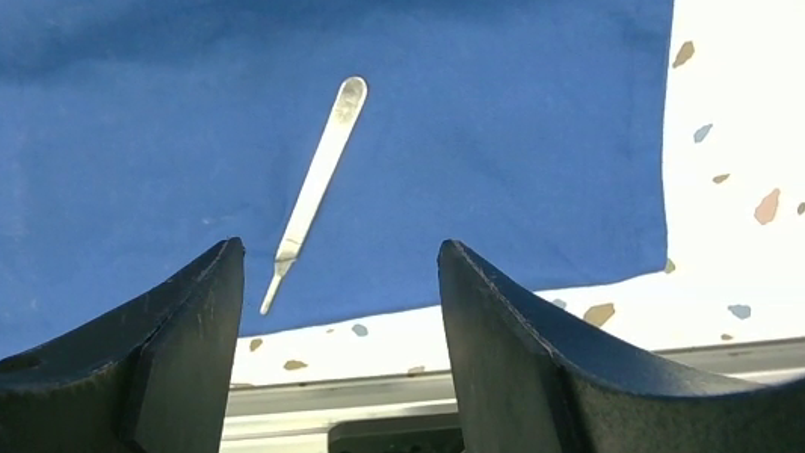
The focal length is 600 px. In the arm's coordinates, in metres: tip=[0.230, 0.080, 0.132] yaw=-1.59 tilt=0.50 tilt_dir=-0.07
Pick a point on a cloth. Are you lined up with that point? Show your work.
Cloth: at (117, 11)
Spot straight below the gripper: (335, 124)
Offset right in the picture ≈ -0.082 m
Offset up in the picture ≈ 0.049 m
Picture right, in the arm's axes = (cos(yaw), sin(yaw)) = (cos(-1.59), sin(-1.59)) = (-0.019, -1.000)
Picture up, in the arm's axes = (-sin(yaw), cos(yaw)) = (1.000, -0.019)
Move = offset right · picture right + offset up · picture up = -0.082 · (-0.019, -1.000) + 0.049 · (1.000, -0.019) = (0.051, 0.081) m
Goal = tip + move = (0.230, 0.080) + (0.051, 0.081) = (0.281, 0.161) m
Length of the move = √(0.051² + 0.081²) = 0.096 m
Lined up (within 0.02 m)? 0.096 ≥ 0.02, so no
